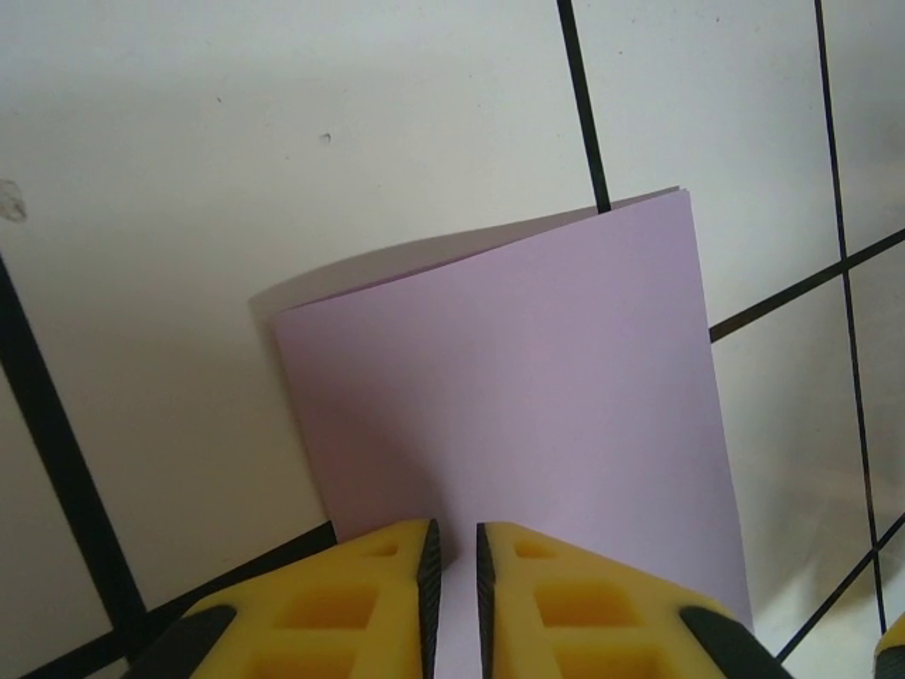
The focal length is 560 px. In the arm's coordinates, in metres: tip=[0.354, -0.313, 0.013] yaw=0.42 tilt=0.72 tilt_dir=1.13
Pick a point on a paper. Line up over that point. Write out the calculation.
Paper: at (526, 382)
Spot straight below the gripper: (447, 540)
Gap right in the image: about 0.017 m
Gap up in the image: about 0.026 m
Image right, in the arm's axes = (cos(yaw), sin(yaw)) = (cos(0.42), sin(0.42)) = (0.913, 0.408)
Image up, in the arm's axes = (-sin(yaw), cos(yaw)) = (-0.408, 0.913)
Move = gap right * image right + gap up * image up = 0.017 * (0.913, 0.408) + 0.026 * (-0.408, 0.913) = (0.005, 0.031) m
New position = tip + move = (0.354, -0.313) + (0.005, 0.031) = (0.359, -0.282) m
Length of the move = sqrt(0.005^2 + 0.031^2) = 0.031 m
Lined up to begin with (within 0.02 m)? 0.031 >= 0.02, so no
